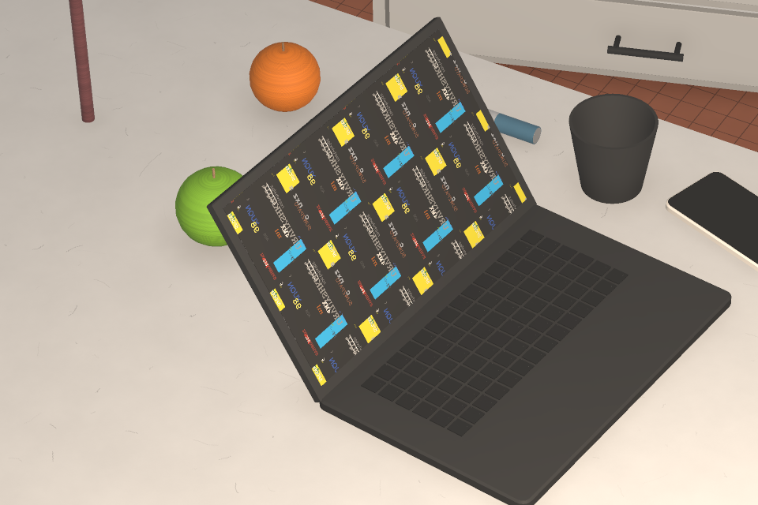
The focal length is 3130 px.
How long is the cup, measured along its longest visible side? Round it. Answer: Approximately 0.1 m.
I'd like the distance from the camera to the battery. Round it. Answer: I'd say 3.1 m.
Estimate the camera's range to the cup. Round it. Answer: About 3.0 m from the camera.
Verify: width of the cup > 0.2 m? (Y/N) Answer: N.
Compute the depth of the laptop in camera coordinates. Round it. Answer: 2.9 m or so.
